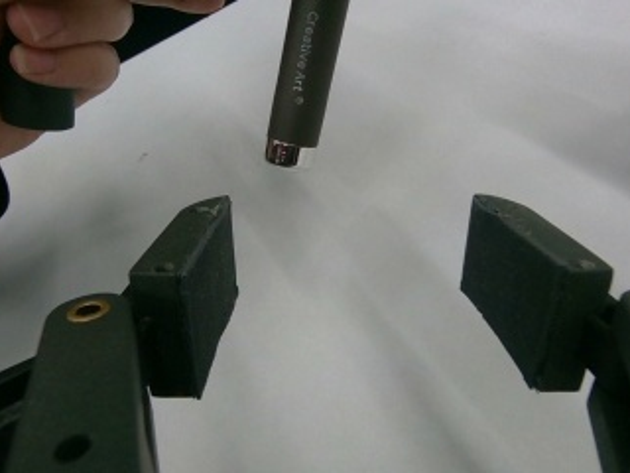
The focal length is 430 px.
Operator: What's the 3D distance the spot at 20,339 to the long handle at 304,81, in cm? No need to be exact. Format: JSON
Robot: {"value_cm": 19}
Operator: Find the depth of the long handle at 304,81. Report lengths in cm. No need to be exact. Format: JSON
Robot: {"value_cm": 14}
Operator: Depth-wise, how much farther is the spot at 300,288 than the spot at 166,276, in cm? No need to be exact. Format: JSON
Robot: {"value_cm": 12}
Operator: What depth does the camera see the spot at 20,339 at, in cm? No need to be exact. Format: JSON
Robot: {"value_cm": 22}
Operator: Can you estimate how far the spot at 203,148 is from the spot at 469,81, in cm? No need to be exact. Format: JSON
Robot: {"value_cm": 17}
